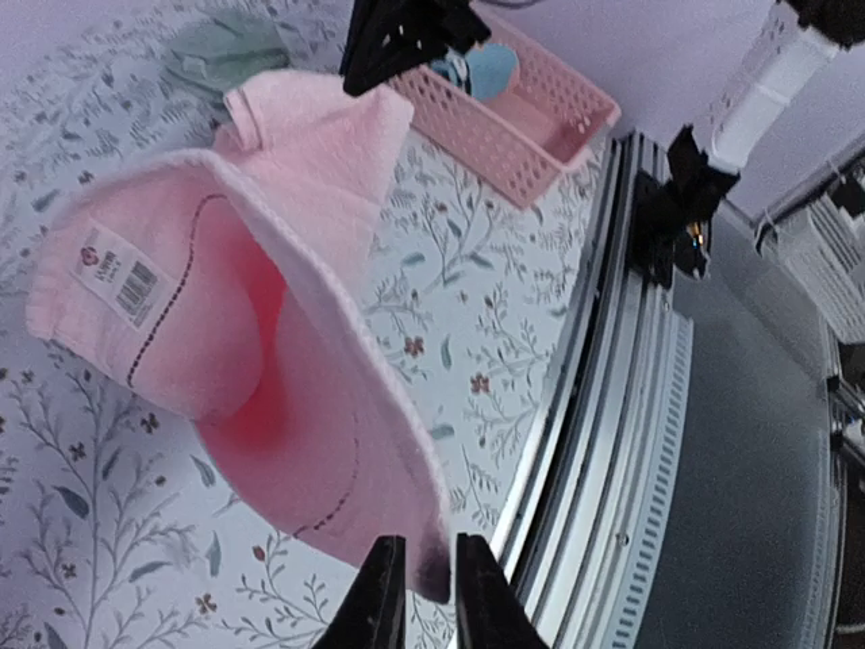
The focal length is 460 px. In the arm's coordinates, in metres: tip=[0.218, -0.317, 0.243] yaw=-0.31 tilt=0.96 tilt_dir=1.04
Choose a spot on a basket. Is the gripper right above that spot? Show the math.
Basket: pixel (523, 138)
Where the gripper would land: (328, 540)
Offset right in the image: about 0.139 m
Offset up in the image: about 0.346 m
Image right, in the arm's axes = (cos(yaw), sin(yaw)) = (cos(-0.31), sin(-0.31)) = (0.952, -0.305)
Image up, in the arm's axes = (-sin(yaw), cos(yaw)) = (0.305, 0.952)
Move = offset right * image right + offset up * image up = 0.139 * (0.952, -0.305) + 0.346 * (0.305, 0.952) = (0.238, 0.287) m
Goal = tip + move = (0.218, -0.317) + (0.238, 0.287) = (0.456, -0.030) m
Distance to move = sqrt(0.238^2 + 0.287^2) = 0.373 m
Lined up (within 0.02 m)? 0.373 >= 0.02, so no
